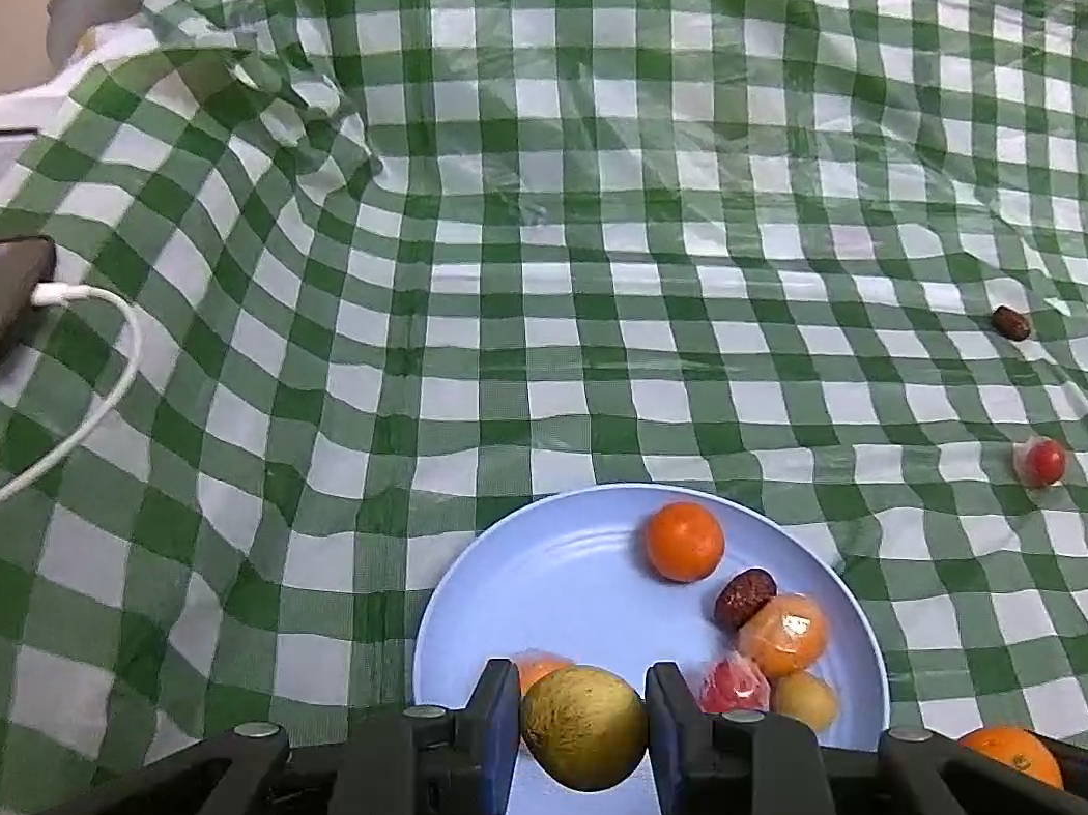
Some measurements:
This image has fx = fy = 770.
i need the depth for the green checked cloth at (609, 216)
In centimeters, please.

~55.7 centimeters.

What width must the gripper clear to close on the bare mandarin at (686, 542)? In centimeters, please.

~3.8 centimeters.

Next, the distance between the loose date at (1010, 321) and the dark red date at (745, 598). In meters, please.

~0.356 meters.

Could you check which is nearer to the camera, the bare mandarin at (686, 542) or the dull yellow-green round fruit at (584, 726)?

The dull yellow-green round fruit.

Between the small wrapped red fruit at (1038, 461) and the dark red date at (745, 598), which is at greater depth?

The small wrapped red fruit.

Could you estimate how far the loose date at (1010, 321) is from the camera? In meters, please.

~0.514 meters.

